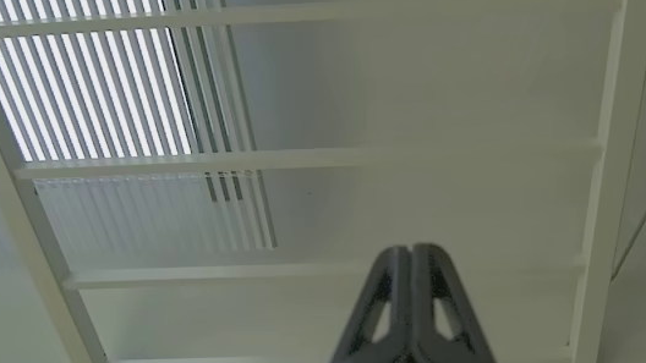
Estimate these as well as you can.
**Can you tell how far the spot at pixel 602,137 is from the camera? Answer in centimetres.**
75.8 centimetres

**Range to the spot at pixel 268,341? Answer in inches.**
42.7 inches

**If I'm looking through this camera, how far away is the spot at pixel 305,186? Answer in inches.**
44.3 inches

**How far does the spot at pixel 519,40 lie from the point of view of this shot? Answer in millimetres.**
950 millimetres

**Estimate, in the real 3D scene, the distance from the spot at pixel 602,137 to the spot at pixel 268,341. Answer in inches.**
26.3 inches

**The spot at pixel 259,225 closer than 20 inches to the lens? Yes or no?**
no

